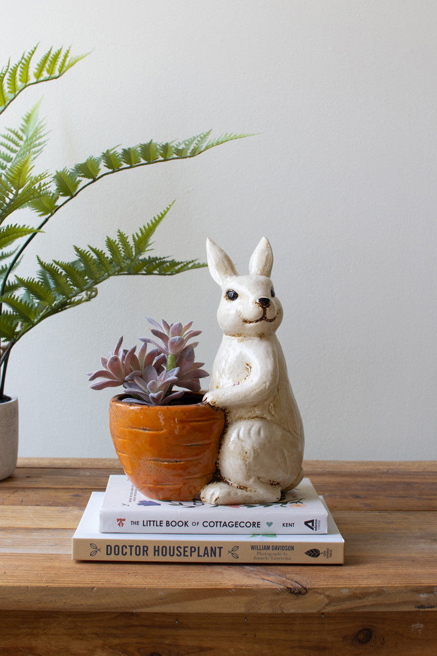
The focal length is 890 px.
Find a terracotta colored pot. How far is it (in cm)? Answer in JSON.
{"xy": [167, 445], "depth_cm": 71.1}
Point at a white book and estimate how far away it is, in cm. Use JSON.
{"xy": [202, 545], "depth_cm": 69.8}
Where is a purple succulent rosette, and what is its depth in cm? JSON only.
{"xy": [153, 365], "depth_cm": 76.2}
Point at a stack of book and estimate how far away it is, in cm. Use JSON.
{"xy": [207, 528], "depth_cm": 70.9}
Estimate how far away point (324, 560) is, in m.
0.699
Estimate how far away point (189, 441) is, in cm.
71.3
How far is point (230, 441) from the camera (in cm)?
72.5
